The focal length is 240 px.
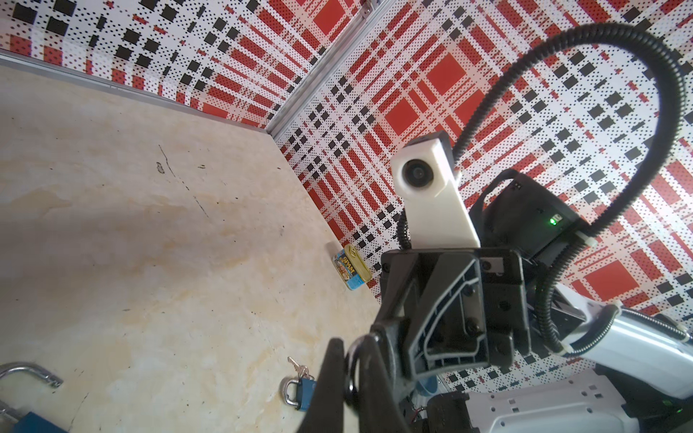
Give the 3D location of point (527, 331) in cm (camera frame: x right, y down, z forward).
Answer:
(11.0, 6.9, 15.3)

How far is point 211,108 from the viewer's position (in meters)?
0.61

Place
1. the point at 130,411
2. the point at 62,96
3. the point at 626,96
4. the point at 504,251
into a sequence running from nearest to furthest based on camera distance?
1. the point at 504,251
2. the point at 130,411
3. the point at 62,96
4. the point at 626,96

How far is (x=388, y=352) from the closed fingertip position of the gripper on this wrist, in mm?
21

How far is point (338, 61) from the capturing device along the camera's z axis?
0.71 m

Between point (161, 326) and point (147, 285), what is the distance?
0.160 feet

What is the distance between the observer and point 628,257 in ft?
1.76

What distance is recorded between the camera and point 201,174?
0.45 m

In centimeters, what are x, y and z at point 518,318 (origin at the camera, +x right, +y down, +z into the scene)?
(10.5, 6.1, 15.3)

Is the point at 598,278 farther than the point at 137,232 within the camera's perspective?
Yes

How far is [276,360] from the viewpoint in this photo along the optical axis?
35.9 cm

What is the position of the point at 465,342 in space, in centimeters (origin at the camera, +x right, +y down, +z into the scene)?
(7.0, 7.4, 15.0)

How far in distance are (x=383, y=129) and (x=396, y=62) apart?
16.5cm

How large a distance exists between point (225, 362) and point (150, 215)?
0.698 ft

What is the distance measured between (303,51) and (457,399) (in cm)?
78.4

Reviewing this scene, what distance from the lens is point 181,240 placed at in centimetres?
35.1

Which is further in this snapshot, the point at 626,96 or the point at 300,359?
the point at 626,96

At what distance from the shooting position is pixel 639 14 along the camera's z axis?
19.06 inches

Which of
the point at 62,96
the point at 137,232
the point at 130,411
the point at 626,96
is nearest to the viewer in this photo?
the point at 130,411

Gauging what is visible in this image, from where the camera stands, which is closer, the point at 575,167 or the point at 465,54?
the point at 575,167

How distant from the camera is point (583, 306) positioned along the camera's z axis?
25.8 cm

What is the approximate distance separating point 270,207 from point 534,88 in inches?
25.75

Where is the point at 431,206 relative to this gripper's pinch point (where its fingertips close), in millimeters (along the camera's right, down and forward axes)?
(59, -56, 84)

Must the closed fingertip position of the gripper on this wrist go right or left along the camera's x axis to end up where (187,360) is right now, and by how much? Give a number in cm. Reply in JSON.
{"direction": "left", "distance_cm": 18.6}

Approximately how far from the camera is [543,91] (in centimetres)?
55.4

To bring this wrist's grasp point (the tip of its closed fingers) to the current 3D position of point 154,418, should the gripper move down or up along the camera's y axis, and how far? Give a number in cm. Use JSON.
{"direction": "down", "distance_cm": 13.2}

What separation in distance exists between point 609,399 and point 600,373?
0.107 feet
